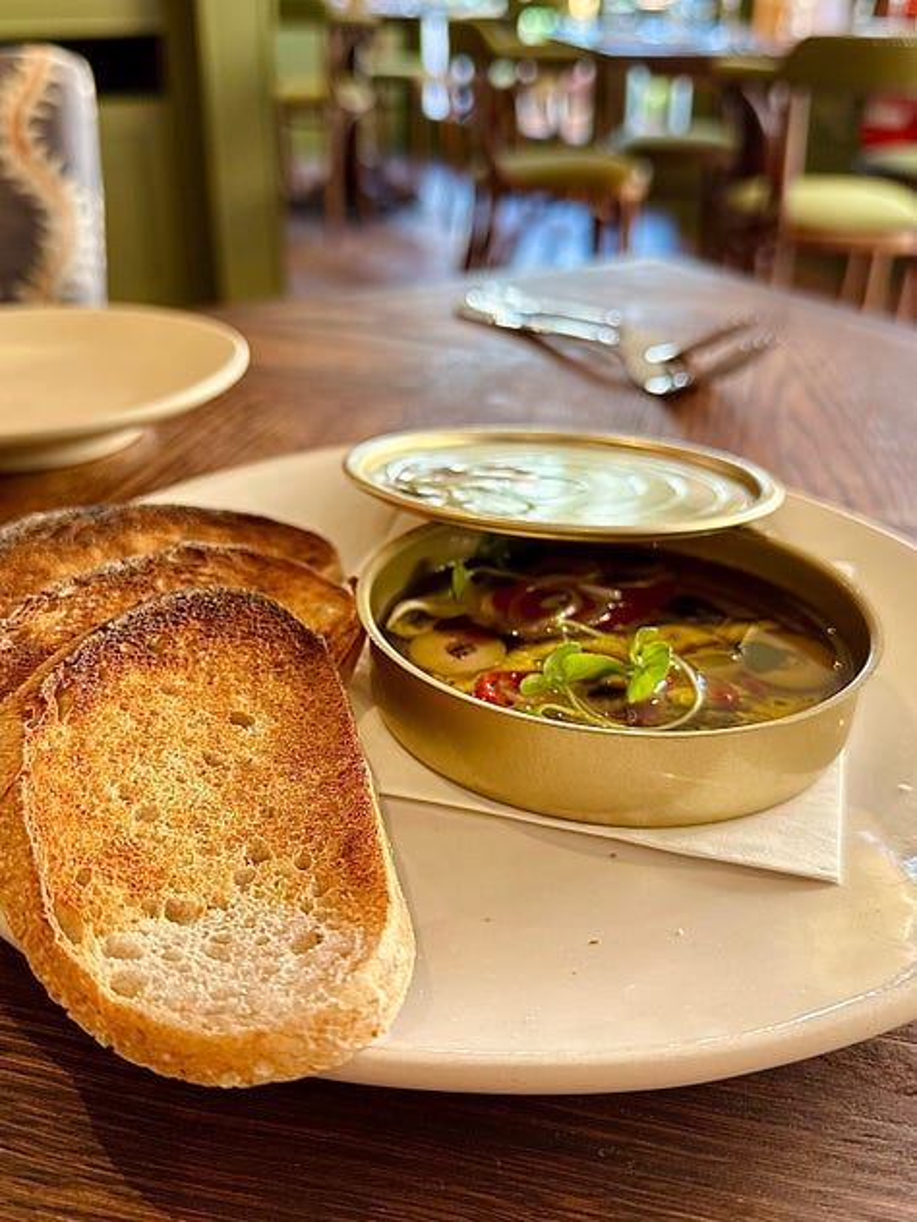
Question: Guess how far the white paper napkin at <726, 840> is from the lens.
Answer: Around 0.323 meters.

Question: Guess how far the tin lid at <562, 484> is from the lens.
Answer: Around 0.411 meters.

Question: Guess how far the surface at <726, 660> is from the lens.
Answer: Around 0.368 meters.

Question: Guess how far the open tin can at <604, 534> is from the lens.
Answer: Around 0.369 meters.

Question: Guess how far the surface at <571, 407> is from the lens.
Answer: Around 0.573 meters.

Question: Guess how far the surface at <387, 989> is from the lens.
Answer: Around 0.284 meters.

